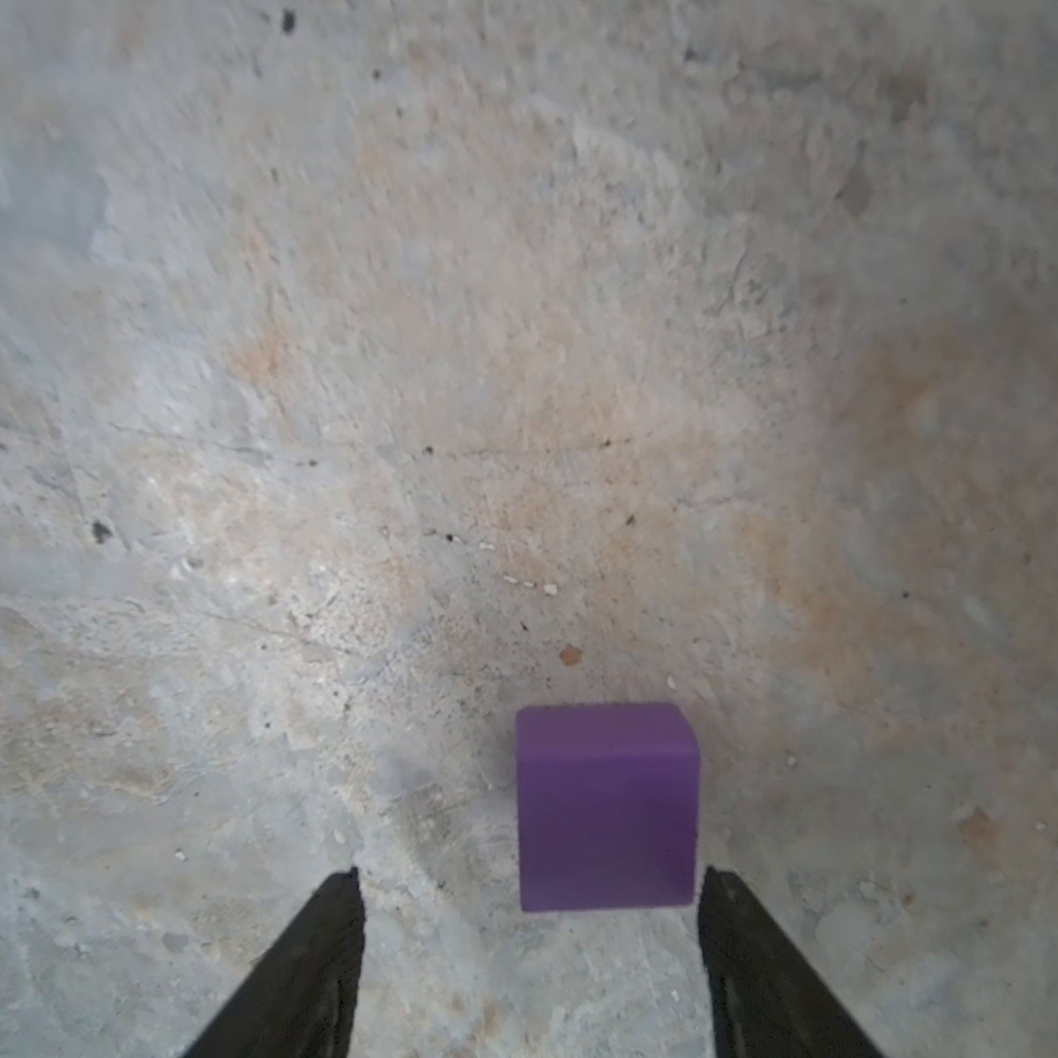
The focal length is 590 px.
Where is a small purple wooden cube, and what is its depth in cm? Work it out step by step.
Position in the image: (607, 762)
Edges: (517, 809), (697, 804)
Span in the image = √((697 − 517)² + (809 − 804)²) = 180 px
Real span ≈ 2.9 cm
Distance = focal length × real span / span in the image = 590 × 2.9 / 180 = 9.5 cm
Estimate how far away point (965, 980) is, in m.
0.12
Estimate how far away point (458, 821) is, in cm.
11.4
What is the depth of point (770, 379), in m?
0.10
